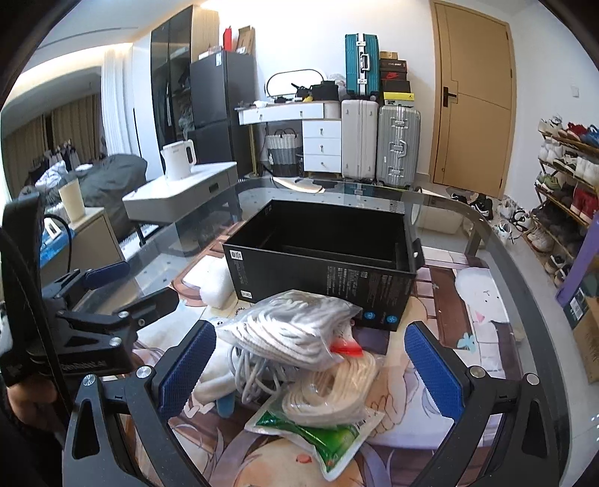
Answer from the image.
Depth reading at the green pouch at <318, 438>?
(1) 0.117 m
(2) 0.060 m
(1) 0.117 m
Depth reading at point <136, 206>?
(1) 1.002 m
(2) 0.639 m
(1) 1.002 m
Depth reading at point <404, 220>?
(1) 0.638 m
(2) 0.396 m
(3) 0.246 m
(3) 0.246 m
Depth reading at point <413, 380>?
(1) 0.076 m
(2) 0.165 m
(2) 0.165 m
